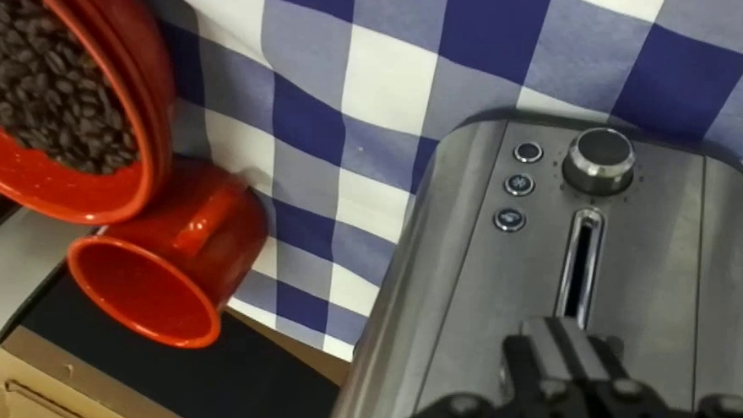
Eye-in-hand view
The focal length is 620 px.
Listing the toaster @ (587, 221) and the red cup @ (196, 228) by position from left to right, someone accidentally reversed the order. Which ended up first, the red cup @ (196, 228) or the toaster @ (587, 221)? Answer: The toaster.
If the two objects switched spots, which would shift left in the camera's view, the red cup @ (196, 228) or the round knob @ (598, 165)? Answer: The round knob.
